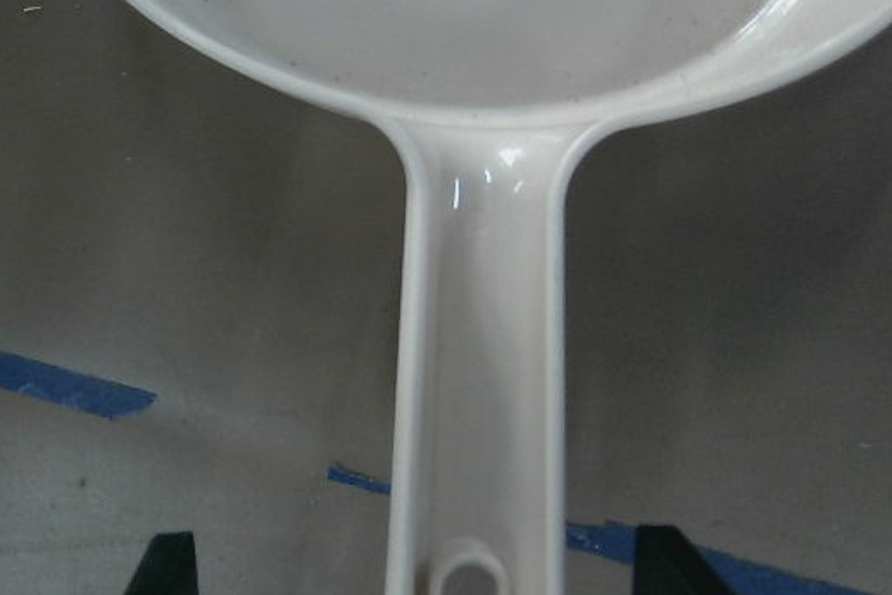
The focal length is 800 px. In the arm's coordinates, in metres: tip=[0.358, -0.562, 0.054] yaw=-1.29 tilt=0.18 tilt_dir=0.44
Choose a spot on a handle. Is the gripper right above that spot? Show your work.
Handle: pixel (478, 490)
Where the gripper would land: (409, 554)
Error right in the image ≈ 0.012 m
Error up in the image ≈ 0.015 m
Image right, in the arm's axes = (cos(yaw), sin(yaw)) = (cos(-1.29), sin(-1.29)) = (0.277, -0.961)
Image up, in the arm's axes = (-sin(yaw), cos(yaw)) = (0.961, 0.277)
Move = error right × image right + error up × image up = 0.012 × (0.277, -0.961) + 0.015 × (0.961, 0.277) = (0.018, -0.007) m
Goal = tip + move = (0.358, -0.562) + (0.018, -0.007) = (0.376, -0.569) m
Distance to move = √(0.018² + (-0.007)²) = 0.019 m
Lined up (within 0.02 m)? 0.019 < 0.02, so yes
